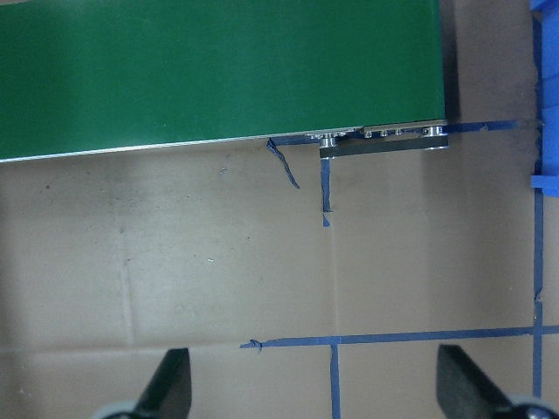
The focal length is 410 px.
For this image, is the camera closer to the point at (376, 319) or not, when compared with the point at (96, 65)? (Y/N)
N

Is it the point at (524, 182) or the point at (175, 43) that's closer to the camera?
the point at (175, 43)

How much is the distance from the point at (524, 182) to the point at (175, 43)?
15.9 inches

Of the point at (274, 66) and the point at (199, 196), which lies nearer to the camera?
the point at (274, 66)

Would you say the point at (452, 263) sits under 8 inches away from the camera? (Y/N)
N

